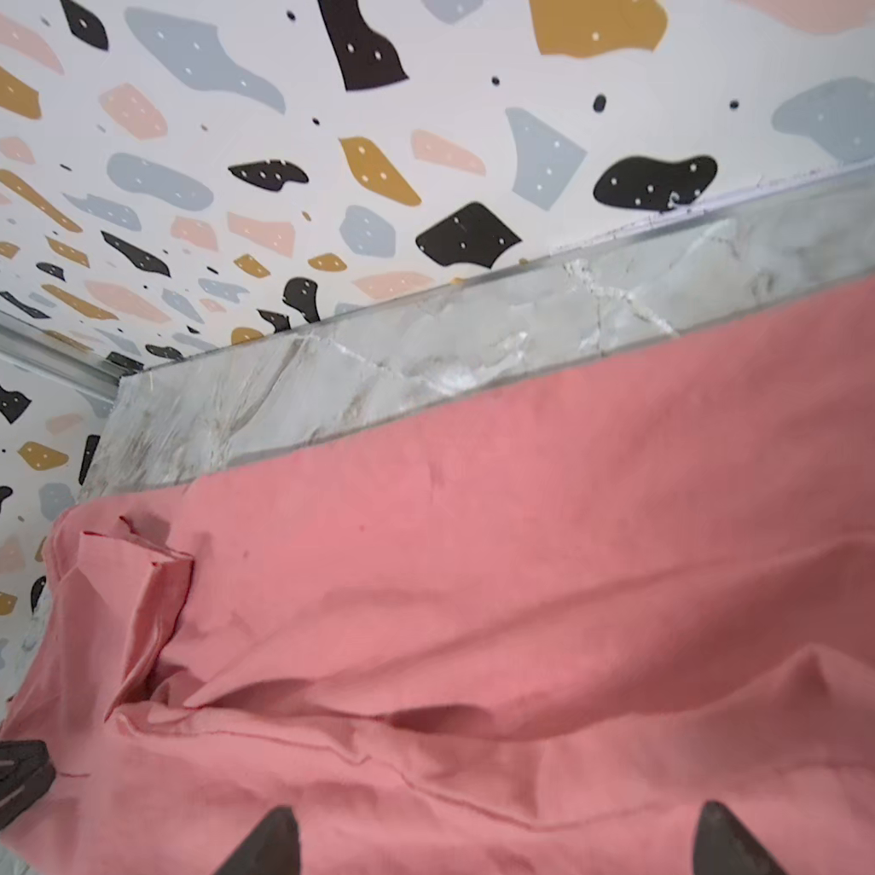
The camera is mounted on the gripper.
Identify whether the cloth at (665,576) is left or right of the gripper in the image.
=> Right.
tcp to the cloth at (665,576) along the approach axis, how far
Measure in cm.
=> ~8.5 centimeters.
